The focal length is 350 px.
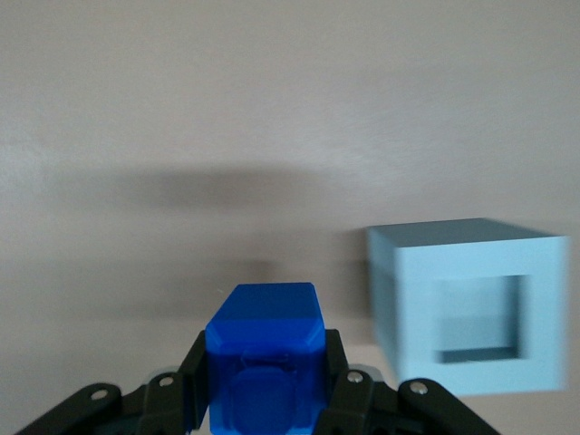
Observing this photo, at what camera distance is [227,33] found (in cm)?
24.7

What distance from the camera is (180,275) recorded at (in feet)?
0.865

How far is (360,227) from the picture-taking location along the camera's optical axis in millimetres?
261

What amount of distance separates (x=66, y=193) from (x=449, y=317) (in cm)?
27.5

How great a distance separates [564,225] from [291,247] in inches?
8.16

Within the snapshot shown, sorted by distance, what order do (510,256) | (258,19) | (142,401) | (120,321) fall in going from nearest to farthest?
(142,401)
(510,256)
(258,19)
(120,321)

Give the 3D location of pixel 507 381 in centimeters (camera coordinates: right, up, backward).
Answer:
(12.1, -9.2, -19.5)

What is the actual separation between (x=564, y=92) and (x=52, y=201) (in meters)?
0.385

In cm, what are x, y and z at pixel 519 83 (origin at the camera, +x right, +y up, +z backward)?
(16.4, 9.8, -25.1)

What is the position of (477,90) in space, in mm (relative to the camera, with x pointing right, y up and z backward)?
(133, 93, -252)

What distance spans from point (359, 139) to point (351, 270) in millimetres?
98

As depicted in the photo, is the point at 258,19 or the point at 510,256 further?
the point at 258,19

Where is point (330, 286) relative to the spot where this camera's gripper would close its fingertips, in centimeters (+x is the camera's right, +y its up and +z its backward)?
(3.7, 0.1, -11.0)

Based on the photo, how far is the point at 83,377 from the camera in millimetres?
270

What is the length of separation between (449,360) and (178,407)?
161 millimetres

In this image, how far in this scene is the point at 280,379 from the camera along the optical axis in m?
0.114

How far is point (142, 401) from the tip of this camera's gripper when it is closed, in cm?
6.5

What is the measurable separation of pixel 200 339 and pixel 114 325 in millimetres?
168

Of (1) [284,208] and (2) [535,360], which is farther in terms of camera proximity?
(1) [284,208]

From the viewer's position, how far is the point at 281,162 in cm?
25.6

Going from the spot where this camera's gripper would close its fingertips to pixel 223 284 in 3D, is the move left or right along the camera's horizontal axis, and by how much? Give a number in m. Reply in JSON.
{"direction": "left", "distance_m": 0.044}

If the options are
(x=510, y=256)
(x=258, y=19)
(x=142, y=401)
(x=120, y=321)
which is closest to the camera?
(x=142, y=401)

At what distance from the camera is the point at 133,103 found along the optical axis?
0.251 metres

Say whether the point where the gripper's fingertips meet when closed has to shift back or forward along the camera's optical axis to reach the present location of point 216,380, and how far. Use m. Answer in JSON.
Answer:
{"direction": "back", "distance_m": 0.035}

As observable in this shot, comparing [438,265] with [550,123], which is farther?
[550,123]

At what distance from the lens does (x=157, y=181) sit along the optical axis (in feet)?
0.842

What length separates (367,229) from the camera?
0.261m
